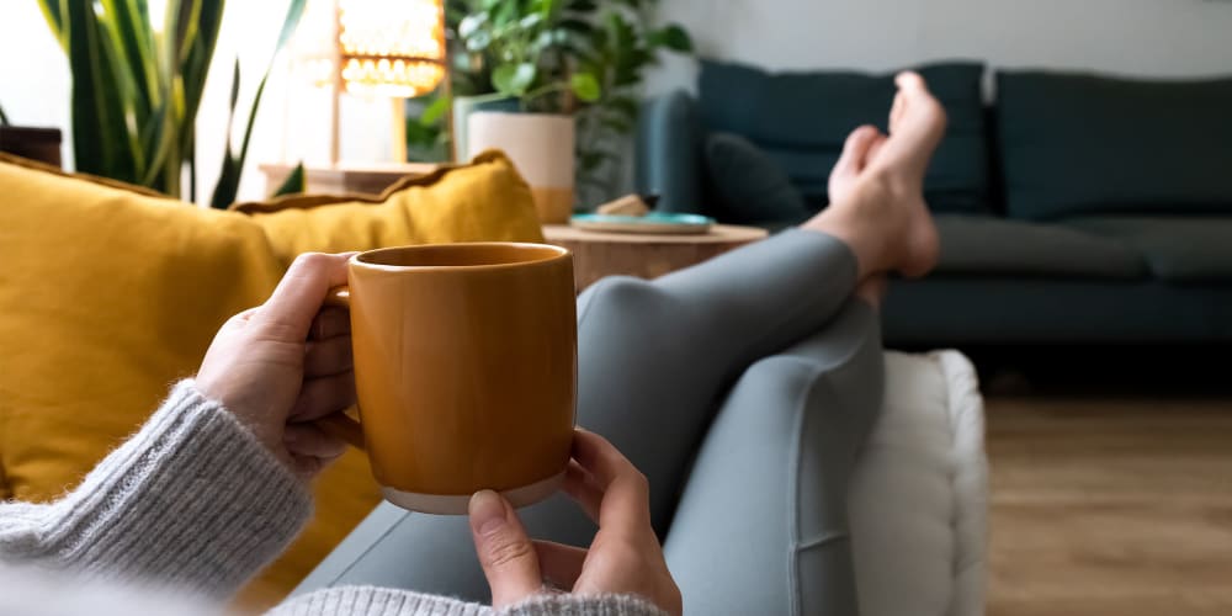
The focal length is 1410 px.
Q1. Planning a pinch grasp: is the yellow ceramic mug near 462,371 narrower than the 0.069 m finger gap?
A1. no

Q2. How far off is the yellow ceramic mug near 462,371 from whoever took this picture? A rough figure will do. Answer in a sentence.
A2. Along the camera's viewing axis, the yellow ceramic mug near 462,371 is 0.58 m out.

